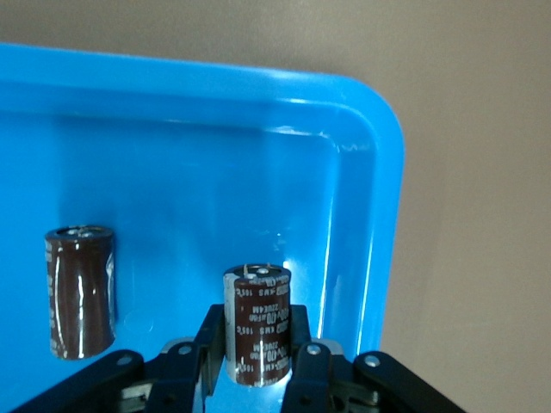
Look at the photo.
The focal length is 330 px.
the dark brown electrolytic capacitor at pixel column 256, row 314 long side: 0.051 metres
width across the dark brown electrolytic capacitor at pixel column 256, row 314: 0.027 metres
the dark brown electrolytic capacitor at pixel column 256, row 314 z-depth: 0.134 metres
